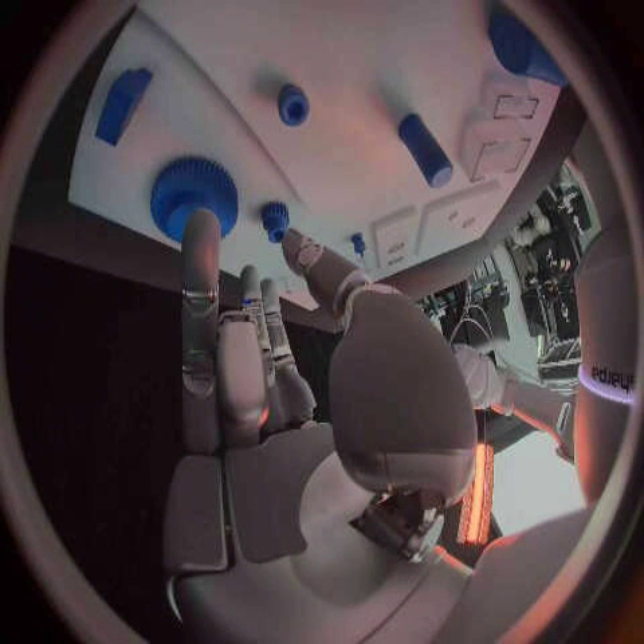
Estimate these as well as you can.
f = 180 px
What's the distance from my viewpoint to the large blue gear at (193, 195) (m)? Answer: 0.082 m
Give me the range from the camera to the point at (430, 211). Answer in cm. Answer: 16.5 cm
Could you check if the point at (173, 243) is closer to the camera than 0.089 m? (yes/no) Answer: no
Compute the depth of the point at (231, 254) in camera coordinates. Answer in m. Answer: 0.162 m
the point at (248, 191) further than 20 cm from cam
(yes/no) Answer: no
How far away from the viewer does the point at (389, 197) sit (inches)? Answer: 5.7 in
